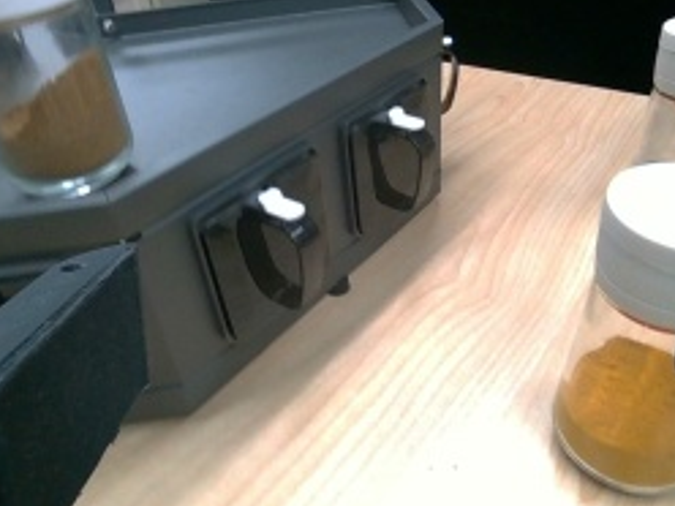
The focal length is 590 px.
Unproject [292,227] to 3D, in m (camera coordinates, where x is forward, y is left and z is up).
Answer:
(0.291, 0.022, 0.013)

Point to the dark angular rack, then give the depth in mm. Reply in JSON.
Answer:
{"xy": [221, 110], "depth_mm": 342}

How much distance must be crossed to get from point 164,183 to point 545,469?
0.716ft

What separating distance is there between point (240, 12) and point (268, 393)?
31.5 cm

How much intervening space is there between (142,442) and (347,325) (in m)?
0.133

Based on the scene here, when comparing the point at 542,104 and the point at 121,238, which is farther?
the point at 542,104

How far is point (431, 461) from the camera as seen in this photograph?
0.934 ft

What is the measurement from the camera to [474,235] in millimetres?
437

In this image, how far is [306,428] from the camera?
1.005 ft

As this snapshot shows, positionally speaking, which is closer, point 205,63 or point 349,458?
point 349,458

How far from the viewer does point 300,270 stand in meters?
0.307

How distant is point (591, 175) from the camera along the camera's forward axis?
49.7 centimetres

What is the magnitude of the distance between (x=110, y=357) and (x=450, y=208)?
40.4 centimetres

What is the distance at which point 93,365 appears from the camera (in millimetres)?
84

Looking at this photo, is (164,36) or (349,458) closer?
(349,458)

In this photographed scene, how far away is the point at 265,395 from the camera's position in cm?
32.7

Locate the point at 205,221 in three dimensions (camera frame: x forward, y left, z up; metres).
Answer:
(0.280, 0.062, 0.015)

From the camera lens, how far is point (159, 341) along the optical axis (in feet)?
0.958
